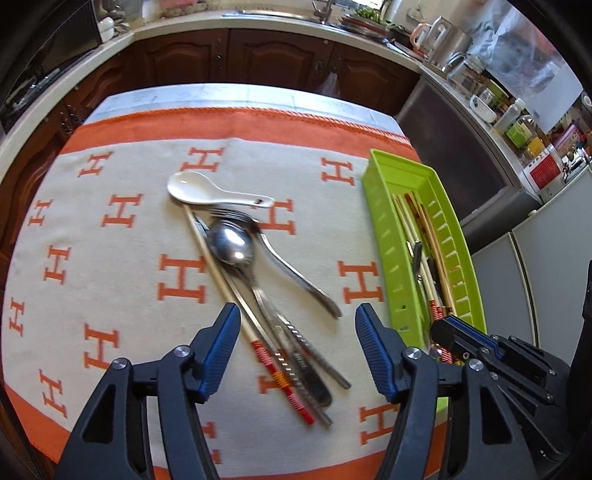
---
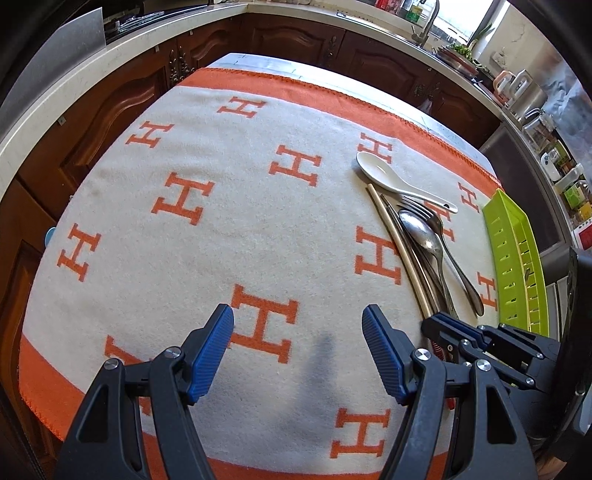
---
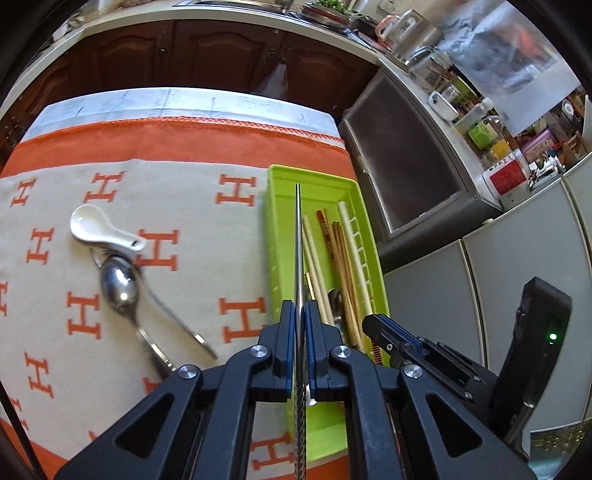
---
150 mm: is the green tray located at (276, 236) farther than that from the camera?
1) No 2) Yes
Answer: 2)
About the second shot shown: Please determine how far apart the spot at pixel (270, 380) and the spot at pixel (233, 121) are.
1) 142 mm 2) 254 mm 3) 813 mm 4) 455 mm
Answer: 2)
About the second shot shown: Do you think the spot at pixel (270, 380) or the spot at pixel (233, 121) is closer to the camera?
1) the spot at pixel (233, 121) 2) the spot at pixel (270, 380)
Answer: 2)
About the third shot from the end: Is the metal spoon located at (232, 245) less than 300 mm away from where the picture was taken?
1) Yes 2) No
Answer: 1)
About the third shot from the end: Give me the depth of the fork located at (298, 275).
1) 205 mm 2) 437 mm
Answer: 1)
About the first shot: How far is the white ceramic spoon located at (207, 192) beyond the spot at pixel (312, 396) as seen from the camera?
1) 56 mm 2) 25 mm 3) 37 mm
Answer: 1)
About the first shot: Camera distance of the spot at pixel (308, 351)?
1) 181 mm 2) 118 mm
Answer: 1)
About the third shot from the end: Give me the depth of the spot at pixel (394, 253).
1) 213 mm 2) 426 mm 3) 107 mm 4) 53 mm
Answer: 1)
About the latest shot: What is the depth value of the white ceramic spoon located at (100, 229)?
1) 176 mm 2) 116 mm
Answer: 1)
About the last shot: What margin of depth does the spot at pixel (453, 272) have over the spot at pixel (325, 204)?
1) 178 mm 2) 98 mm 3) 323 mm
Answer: 1)
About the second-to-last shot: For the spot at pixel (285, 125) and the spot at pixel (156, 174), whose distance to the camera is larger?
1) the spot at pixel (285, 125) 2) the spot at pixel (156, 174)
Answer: 1)
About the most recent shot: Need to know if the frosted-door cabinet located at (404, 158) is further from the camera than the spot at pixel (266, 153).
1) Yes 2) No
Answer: 1)
